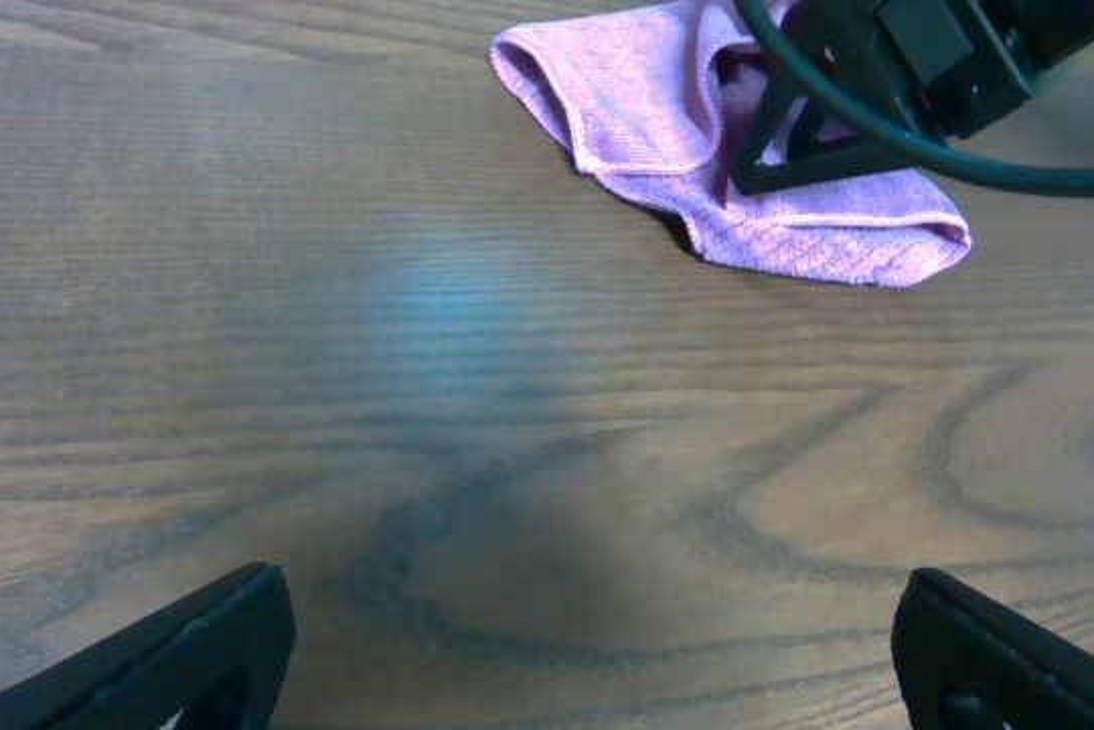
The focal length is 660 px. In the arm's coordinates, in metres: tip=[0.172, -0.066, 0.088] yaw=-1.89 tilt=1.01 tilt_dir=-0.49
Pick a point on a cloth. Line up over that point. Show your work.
Cloth: pixel (637, 82)
Spot straight below the gripper: (483, 669)
Gap right in the picture: about 0.046 m
Gap up in the picture: about 0.246 m
Picture right, in the arm's axes = (cos(yaw), sin(yaw)) = (cos(-1.89), sin(-1.89)) = (-0.314, -0.949)
Picture up, in the arm's axes = (-sin(yaw), cos(yaw)) = (0.949, -0.314)
Move = gap right * picture right + gap up * picture up = 0.046 * (-0.314, -0.949) + 0.246 * (0.949, -0.314) = (0.219, -0.121) m
Target = tip + move = (0.172, -0.066) + (0.219, -0.121) = (0.391, -0.187) m
Distance to move = sqrt(0.219^2 + (-0.121)^2) = 0.250 m
Lined up to begin with (within 0.02 m)? 0.250 >= 0.02, so no
